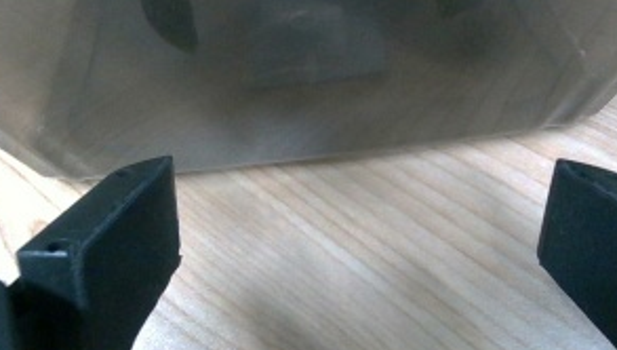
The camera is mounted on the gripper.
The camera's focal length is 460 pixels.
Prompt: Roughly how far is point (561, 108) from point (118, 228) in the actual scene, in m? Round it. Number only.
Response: 0.12

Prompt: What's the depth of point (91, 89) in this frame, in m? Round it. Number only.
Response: 0.10

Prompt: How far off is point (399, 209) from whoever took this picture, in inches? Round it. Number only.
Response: 5

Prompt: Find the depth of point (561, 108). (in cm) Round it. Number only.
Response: 13

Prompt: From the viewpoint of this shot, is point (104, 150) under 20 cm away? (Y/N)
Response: Y

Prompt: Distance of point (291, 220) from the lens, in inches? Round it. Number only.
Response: 5

